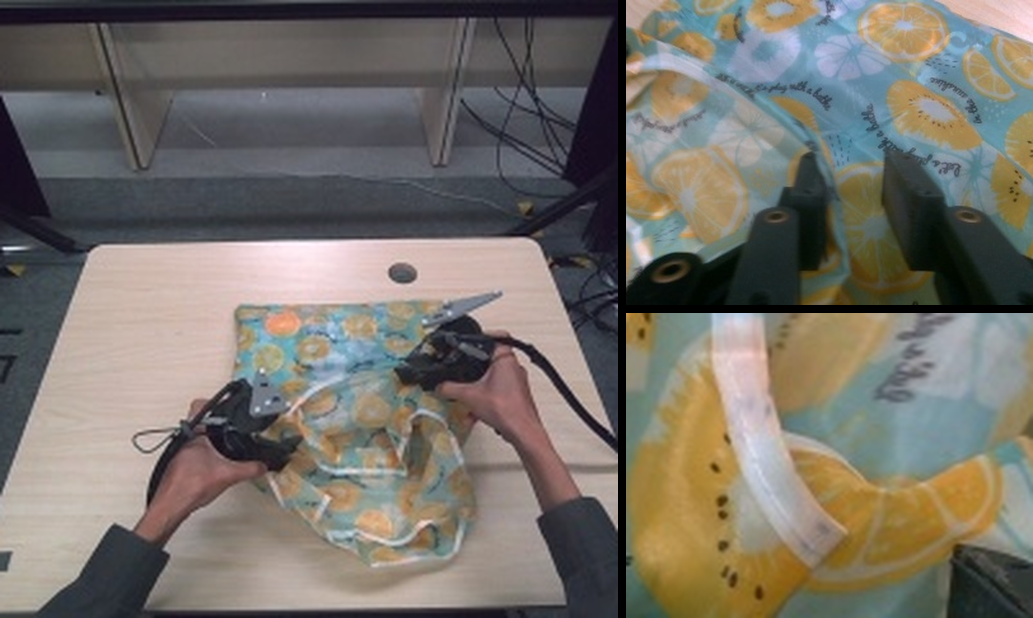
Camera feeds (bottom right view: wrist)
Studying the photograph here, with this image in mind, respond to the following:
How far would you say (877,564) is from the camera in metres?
0.09

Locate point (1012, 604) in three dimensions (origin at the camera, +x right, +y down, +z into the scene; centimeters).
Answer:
(2.1, 1.6, 8.0)

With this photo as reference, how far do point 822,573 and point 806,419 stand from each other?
0.133ft

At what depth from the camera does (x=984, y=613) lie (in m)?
0.08

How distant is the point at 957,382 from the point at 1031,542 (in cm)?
3.5

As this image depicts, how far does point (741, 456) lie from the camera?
8.6cm

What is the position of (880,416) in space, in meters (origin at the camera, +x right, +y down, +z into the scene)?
(0.008, -0.008, 0.123)

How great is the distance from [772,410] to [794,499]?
0.01 m

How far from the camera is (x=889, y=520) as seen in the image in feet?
0.30

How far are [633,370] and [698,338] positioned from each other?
11mm

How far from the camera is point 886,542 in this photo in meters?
0.09

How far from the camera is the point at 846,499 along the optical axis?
0.09 metres

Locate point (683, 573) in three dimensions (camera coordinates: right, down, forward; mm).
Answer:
(-19, 14, 85)

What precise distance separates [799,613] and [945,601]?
0.02 meters

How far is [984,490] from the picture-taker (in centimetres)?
10.3

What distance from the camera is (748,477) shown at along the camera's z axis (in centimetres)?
8.5

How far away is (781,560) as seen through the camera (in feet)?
0.28
